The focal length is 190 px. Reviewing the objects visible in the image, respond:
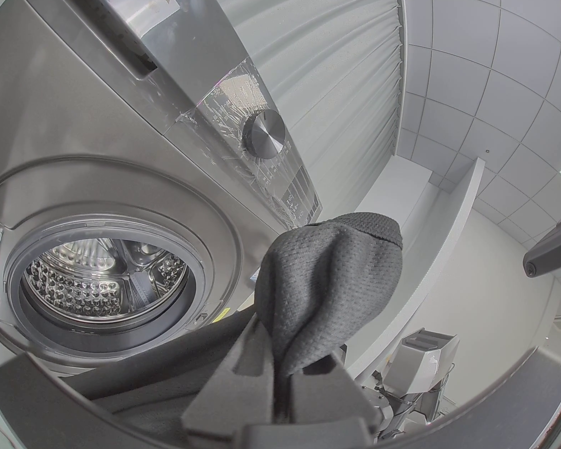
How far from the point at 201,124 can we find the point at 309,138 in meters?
1.010

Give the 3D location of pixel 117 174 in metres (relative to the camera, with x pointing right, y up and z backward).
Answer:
(-0.153, 0.043, -0.133)

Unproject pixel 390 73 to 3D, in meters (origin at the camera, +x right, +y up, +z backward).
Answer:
(1.090, 1.430, -1.288)

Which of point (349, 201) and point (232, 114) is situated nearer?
point (232, 114)

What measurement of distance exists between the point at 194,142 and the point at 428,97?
2558 millimetres

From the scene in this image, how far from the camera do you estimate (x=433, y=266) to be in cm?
143.5

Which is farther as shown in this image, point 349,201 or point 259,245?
point 349,201

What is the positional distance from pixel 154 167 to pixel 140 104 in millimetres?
59

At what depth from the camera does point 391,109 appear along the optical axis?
1.723 metres

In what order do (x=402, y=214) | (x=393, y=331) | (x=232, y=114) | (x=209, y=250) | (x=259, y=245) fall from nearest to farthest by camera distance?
(x=232, y=114), (x=209, y=250), (x=259, y=245), (x=393, y=331), (x=402, y=214)

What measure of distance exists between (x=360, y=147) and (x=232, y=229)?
1713 mm

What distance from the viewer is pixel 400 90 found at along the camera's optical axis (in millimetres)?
1612

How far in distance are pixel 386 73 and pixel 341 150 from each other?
0.946m

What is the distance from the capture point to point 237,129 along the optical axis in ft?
0.584

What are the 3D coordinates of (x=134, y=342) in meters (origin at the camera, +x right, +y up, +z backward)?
(-0.296, -0.251, -0.285)

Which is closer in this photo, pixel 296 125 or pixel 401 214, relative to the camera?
pixel 296 125

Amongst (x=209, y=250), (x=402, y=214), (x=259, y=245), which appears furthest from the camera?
(x=402, y=214)

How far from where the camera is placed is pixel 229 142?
0.178 m

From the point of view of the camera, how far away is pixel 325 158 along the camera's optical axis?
127.2 centimetres

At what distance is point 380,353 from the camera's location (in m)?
1.371

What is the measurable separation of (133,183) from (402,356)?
0.407 metres

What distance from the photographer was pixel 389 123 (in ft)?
6.180

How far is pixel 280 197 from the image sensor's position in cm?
29.1
